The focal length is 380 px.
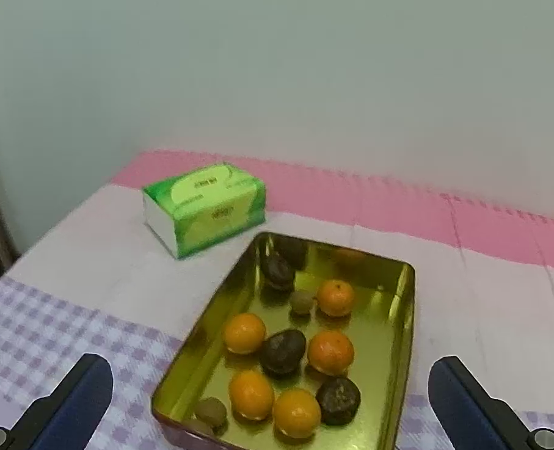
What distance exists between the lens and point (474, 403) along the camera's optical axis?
0.076m

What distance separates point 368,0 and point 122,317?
529 mm

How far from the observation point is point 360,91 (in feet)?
1.814

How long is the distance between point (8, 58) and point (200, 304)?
0.800m

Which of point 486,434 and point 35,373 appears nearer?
point 486,434

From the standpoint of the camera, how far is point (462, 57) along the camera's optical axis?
0.475m

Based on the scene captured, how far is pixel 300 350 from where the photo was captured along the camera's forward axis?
1.014 ft

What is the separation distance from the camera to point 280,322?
0.367 m

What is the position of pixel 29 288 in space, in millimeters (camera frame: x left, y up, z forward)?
(303, -73, 382)

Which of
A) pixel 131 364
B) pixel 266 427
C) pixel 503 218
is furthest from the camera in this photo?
pixel 503 218

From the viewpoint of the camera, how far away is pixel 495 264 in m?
0.453

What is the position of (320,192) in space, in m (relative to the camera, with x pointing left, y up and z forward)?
(-0.068, 0.051, 0.584)

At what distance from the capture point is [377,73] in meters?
0.530

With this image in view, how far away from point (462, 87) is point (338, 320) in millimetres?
402

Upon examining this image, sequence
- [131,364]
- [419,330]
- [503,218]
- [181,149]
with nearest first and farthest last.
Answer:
[131,364] < [419,330] < [503,218] < [181,149]

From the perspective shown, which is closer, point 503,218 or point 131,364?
point 131,364

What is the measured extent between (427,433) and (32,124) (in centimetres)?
97.8

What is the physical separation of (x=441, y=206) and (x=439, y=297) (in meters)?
0.216

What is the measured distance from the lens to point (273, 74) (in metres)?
0.575

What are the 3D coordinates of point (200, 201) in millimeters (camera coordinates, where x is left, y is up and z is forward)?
(89, 28, 434)

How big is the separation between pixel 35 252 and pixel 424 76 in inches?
24.36

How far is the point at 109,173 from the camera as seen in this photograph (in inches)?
30.67

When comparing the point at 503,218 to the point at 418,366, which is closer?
the point at 418,366
